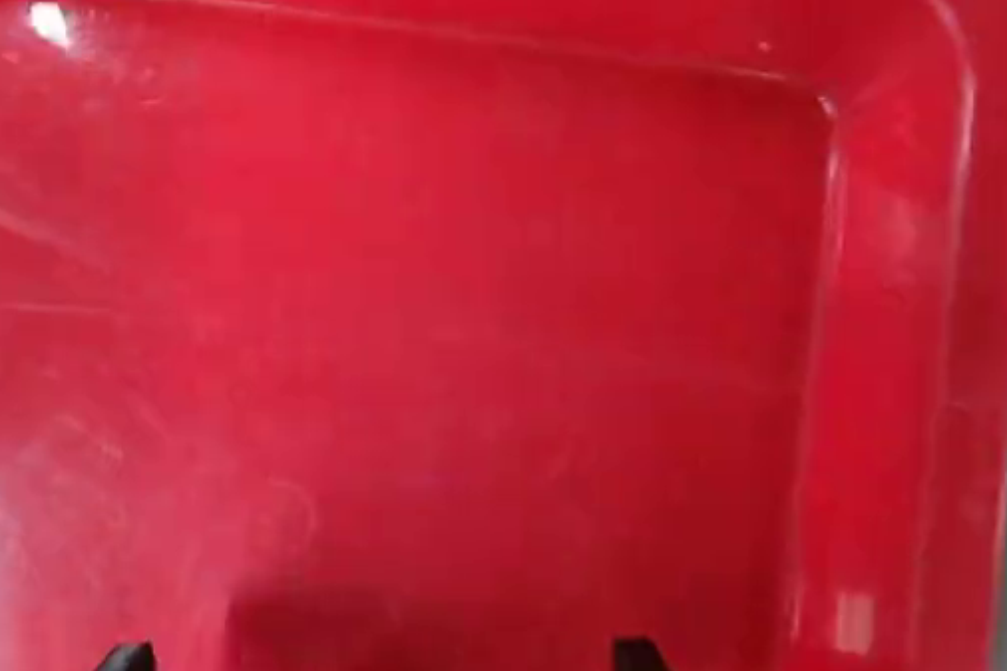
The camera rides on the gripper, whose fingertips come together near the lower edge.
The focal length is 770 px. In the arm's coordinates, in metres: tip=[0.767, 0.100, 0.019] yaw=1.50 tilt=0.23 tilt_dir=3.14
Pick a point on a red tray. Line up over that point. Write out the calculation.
Red tray: pixel (395, 297)
Going straight down, the gripper lands at: (394, 641)
Gap right in the image ≈ 0.000 m
Gap up in the image ≈ 0.074 m
Image right, in the arm's axes = (cos(yaw), sin(yaw)) = (cos(1.50), sin(1.50)) = (0.071, 0.997)
Image up, in the arm's axes = (-sin(yaw), cos(yaw)) = (-0.997, 0.071)
Move = gap right * image right + gap up * image up = 0.000 * (0.071, 0.997) + 0.074 * (-0.997, 0.071) = (-0.074, 0.005) m
Goal = tip + move = (0.767, 0.100) + (-0.074, 0.005) = (0.693, 0.105) m
Length of the move = sqrt((-0.074)^2 + 0.005^2) = 0.074 m
Already lined up (within 0.02 m)? 0.074 >= 0.02, so no
